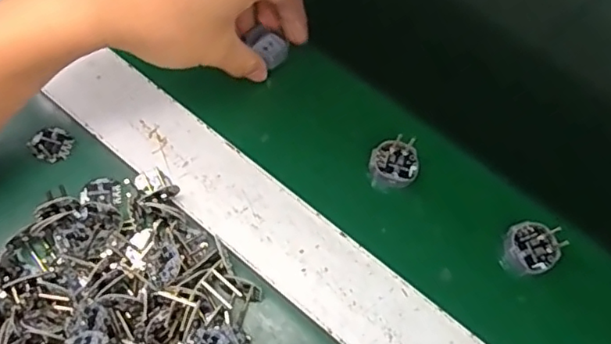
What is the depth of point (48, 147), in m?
0.355
